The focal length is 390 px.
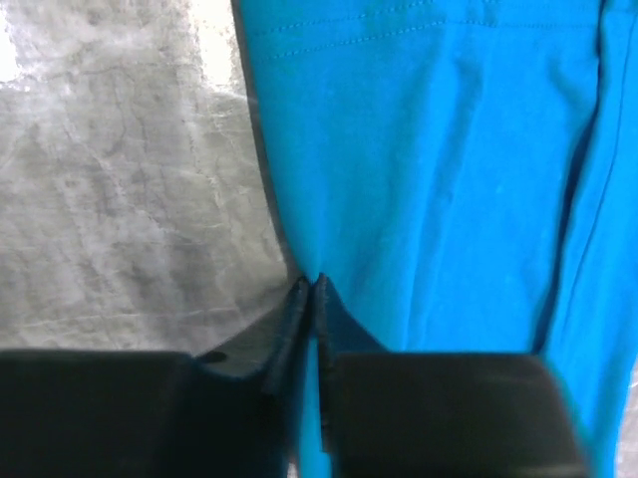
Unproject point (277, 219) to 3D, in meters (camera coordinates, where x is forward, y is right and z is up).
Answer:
(0.139, -0.017, 0.006)

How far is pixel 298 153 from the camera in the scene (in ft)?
0.428

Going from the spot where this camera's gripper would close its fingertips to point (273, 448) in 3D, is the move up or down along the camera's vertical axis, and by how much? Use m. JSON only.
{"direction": "down", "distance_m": 0.018}

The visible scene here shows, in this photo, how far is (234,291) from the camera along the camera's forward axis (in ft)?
0.462

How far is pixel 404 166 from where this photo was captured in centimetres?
14.2

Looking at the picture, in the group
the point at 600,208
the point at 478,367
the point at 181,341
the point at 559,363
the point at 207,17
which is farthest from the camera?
the point at 559,363

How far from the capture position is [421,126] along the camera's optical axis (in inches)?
5.45

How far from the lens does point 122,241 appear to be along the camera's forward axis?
0.395 feet

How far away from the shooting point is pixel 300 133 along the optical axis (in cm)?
12.9

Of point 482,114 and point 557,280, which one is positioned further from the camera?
point 557,280

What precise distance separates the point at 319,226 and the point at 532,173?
106mm

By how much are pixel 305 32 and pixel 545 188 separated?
133 mm

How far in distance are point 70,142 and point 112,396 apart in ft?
0.329

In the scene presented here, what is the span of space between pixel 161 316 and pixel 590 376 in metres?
0.255

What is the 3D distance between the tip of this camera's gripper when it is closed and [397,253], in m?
0.034

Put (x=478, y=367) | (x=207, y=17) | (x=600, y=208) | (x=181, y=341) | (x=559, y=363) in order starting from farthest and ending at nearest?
(x=559, y=363)
(x=600, y=208)
(x=181, y=341)
(x=207, y=17)
(x=478, y=367)

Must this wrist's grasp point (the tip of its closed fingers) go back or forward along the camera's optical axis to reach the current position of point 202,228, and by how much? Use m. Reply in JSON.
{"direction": "back", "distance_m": 0.020}

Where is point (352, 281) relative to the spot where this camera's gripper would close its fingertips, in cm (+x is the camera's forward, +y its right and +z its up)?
(0.3, 1.5, 0.1)

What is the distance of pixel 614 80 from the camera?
0.172m

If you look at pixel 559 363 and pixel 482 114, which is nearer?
pixel 482 114

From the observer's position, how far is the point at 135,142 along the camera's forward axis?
11.3cm

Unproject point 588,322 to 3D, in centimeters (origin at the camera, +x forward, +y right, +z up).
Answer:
(22.0, 14.8, -4.8)

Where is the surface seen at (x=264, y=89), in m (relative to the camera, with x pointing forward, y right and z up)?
(0.121, -0.019, 0.046)

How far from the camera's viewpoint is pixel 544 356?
0.213 meters

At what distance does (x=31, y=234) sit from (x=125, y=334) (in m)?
0.042

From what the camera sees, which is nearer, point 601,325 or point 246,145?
point 246,145

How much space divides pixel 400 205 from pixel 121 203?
9.3 cm
